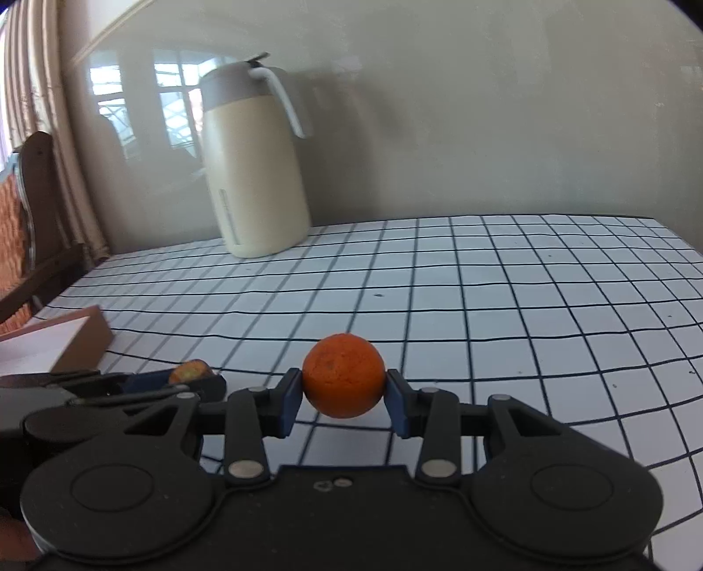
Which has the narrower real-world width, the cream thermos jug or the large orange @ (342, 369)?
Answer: large orange
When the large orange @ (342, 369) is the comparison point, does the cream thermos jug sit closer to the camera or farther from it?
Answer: farther
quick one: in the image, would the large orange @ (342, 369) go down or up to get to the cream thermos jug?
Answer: up
